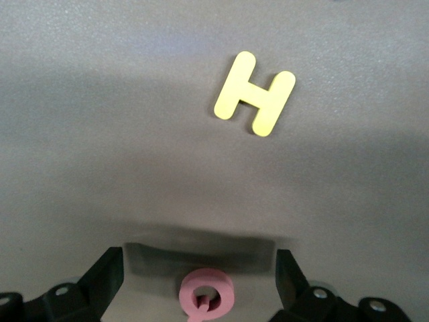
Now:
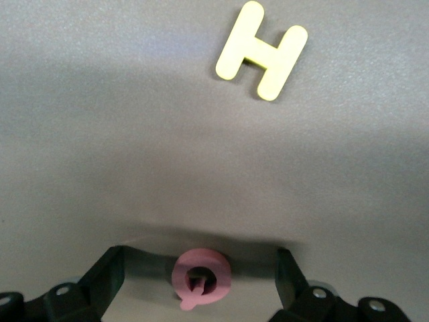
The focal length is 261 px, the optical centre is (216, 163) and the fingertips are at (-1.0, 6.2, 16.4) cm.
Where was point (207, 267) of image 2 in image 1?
[212, 286]
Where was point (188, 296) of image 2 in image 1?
[194, 312]
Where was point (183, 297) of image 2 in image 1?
[189, 313]
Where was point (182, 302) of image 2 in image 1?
[189, 318]
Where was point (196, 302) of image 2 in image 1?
[202, 318]
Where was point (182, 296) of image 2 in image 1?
[189, 313]
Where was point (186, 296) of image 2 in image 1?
[193, 312]
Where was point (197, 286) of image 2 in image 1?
[203, 303]
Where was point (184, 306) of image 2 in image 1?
[191, 321]
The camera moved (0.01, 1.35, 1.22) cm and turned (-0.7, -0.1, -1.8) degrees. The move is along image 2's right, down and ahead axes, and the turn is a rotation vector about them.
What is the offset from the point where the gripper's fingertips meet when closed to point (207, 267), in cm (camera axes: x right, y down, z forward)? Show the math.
Match in image 1: (212, 286)
Lens distortion: small
With the camera's turn undone = (212, 286) rotated by (0.7, 0.1, 1.8) degrees = (209, 282)
Parallax in y = 282 − 267 = 15 px
Pixels from centre = 282 − 163 = 119 px
Depth = (focal length × move down − pixels from centre × move ahead) / parallax = (261 × 1.35 − 119 × 1.22) / 15 = (352.35 − 145.18) / 15 = 207.17 / 15 = 13.8 cm
Right of the camera = (x − centre x) × depth / focal length = (207 − 216) × 13.8 / 261 = -0.5 cm
Down from the camera = (y − centre y) × depth / focal length = (267 − 163) × 13.8 / 261 = 5.5 cm
From the fingertips = (right, down, depth) − fingertips = (-0.5, 5.5, 13.8) − (-1.0, 6.2, 16.4) = (0.5, -0.7, -2.6) cm
If I closed now, would that point be between the fingertips? maybe
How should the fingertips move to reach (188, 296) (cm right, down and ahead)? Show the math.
Match in image 1: (194, 312)
Lens distortion: small, but the point shifts too little to triangulate reliably
Depth ≈ 14.4 cm
Right of the camera = (x − centre x) × depth / focal length = (188 − 216) × 14.4 / 261 = -1.5 cm
Down from the camera = (y − centre y) × depth / focal length = (296 − 163) × 14.4 / 261 = 7.3 cm
From the fingertips = (right, down, depth) − fingertips = (-1.5, 7.3, 14.4) − (-1.0, 6.2, 16.4) = (-0.5, 1.1, -2.0) cm
If I closed now, would that point be between the fingertips? yes
